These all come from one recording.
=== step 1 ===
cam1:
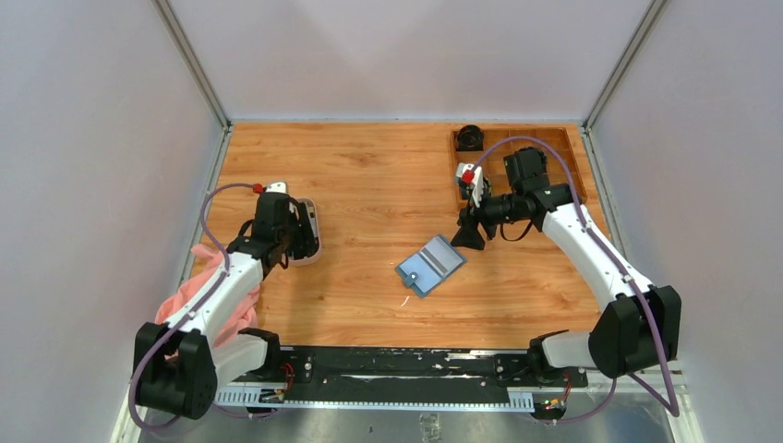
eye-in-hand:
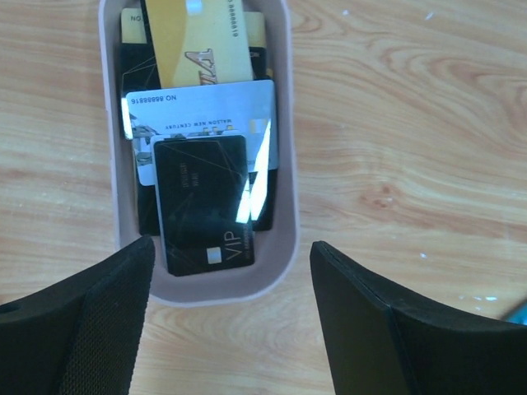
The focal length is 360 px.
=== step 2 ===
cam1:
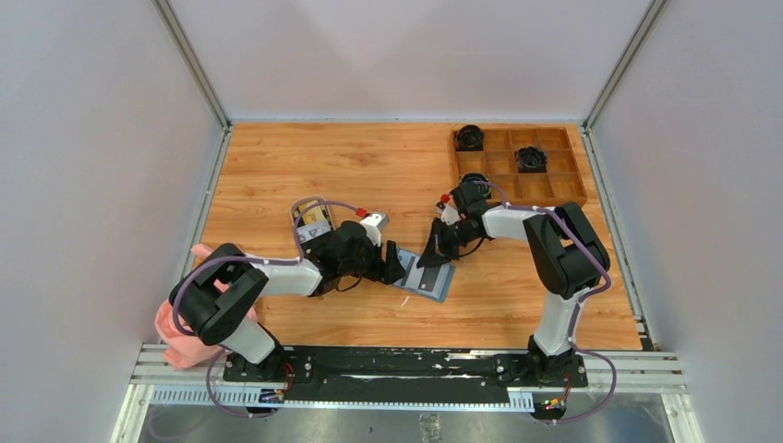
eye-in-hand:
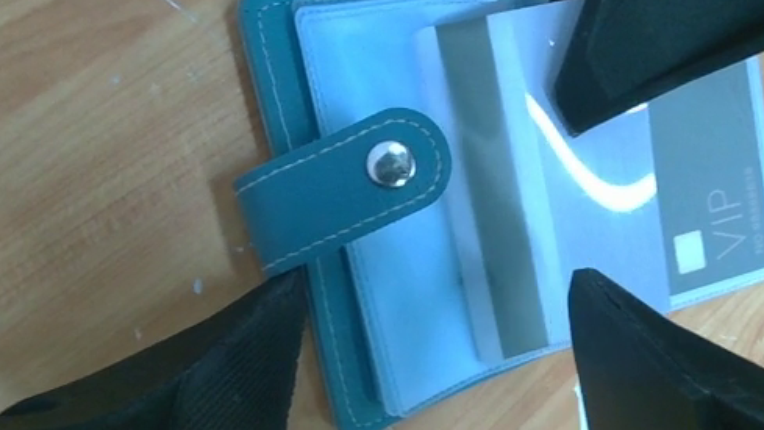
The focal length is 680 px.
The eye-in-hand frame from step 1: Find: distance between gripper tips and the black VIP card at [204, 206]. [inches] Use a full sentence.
The gap from the gripper tips to the black VIP card at [204, 206] is around 2.9 inches.

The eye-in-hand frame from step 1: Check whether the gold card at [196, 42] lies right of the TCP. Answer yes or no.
No

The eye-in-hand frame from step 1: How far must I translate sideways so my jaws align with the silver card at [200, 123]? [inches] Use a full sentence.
The side-to-side move that centers the gripper on the silver card at [200, 123] is 0.8 inches to the left.

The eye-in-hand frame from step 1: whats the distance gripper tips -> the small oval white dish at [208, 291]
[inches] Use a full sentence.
From the end effector fingertips to the small oval white dish at [208, 291] it is 3.2 inches.

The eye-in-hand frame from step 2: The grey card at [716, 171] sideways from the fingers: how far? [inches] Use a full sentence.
Taken left-right from the claw, the grey card at [716, 171] is located 3.1 inches to the right.

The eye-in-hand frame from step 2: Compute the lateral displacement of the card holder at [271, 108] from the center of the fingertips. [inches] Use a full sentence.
Relative to the jaws, the side-to-side position of the card holder at [271, 108] is 1.4 inches to the left.

